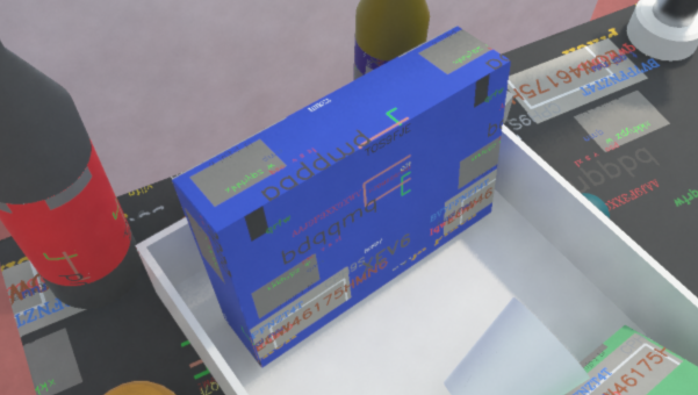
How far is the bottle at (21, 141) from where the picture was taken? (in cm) 41.8 centimeters
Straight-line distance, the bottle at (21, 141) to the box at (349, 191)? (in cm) 19.9 centimeters
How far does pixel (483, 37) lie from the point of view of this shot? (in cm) 129.3 centimeters
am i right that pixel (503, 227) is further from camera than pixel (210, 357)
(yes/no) yes
